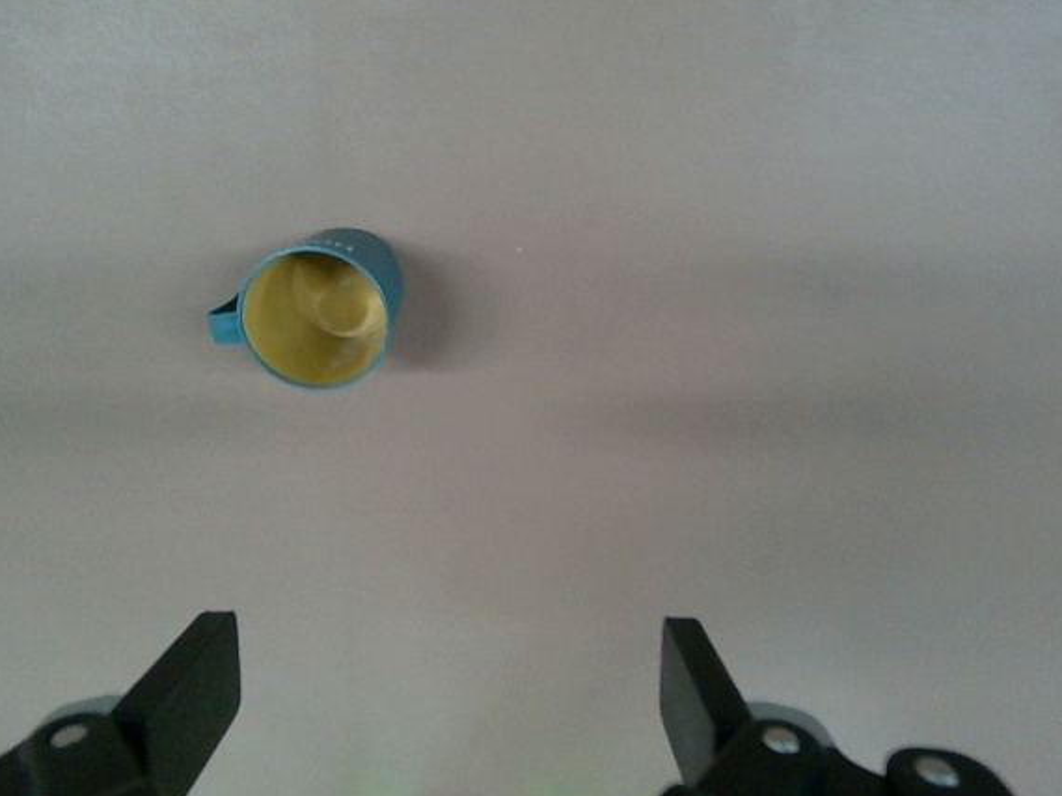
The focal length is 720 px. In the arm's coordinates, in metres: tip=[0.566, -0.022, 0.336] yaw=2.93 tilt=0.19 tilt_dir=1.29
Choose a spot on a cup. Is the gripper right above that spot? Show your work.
Cup: pixel (315, 310)
Going straight down, the gripper lands at: (488, 309)
Offset right in the image ≈ -0.118 m
Offset up in the image ≈ 0.000 m
Image right, in the arm's axes = (cos(yaw), sin(yaw)) = (cos(2.93), sin(2.93)) = (-0.978, 0.210)
Image up, in the arm's axes = (-sin(yaw), cos(yaw)) = (-0.210, -0.978)
Move = offset right · image right + offset up · image up = -0.118 · (-0.978, 0.210) + 0.000 · (-0.210, -0.978) = (0.115, -0.025) m
Goal = tip + move = (0.566, -0.022) + (0.115, -0.025) = (0.681, -0.047) m
Distance to move = √(0.115² + (-0.025)²) = 0.118 m
Lined up (within 0.02 m)? 0.118 ≥ 0.02, so no
